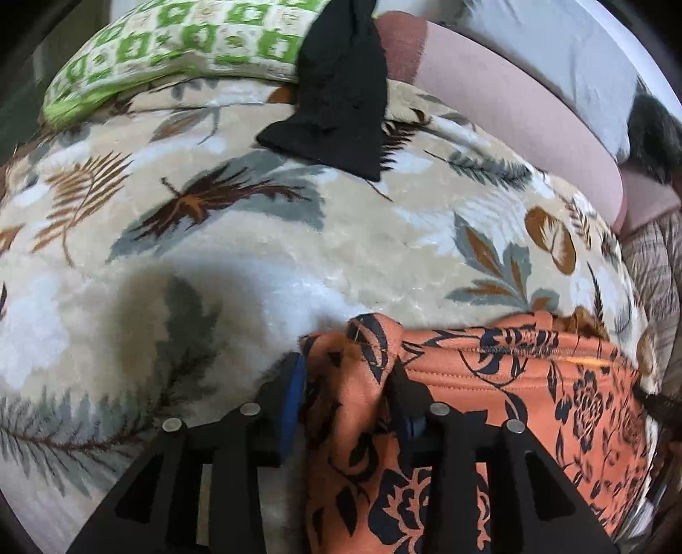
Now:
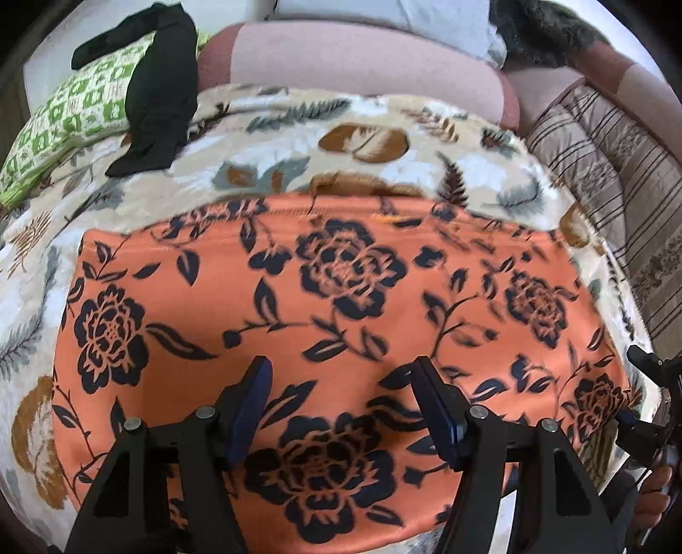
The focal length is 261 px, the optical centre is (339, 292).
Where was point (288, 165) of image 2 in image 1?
[517, 254]
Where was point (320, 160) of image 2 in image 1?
[536, 256]
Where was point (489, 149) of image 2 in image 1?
[606, 259]
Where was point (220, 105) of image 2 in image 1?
[418, 112]
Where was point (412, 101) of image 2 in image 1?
[565, 187]
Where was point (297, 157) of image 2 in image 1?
[519, 243]
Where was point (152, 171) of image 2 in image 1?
[349, 174]
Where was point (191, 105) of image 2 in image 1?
[382, 92]
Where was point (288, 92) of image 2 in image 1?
[475, 130]
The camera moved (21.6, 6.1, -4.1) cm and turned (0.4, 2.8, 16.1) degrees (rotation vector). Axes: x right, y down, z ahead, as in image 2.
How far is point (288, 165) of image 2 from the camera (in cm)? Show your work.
Same point in image 1: (517, 254)
Lens distortion: too large to triangulate
Depth by eye ~ 27.5 cm
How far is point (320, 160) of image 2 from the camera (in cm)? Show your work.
Same point in image 1: (536, 256)
Lens distortion: too large to triangulate
Depth by eye ~ 28.8 cm
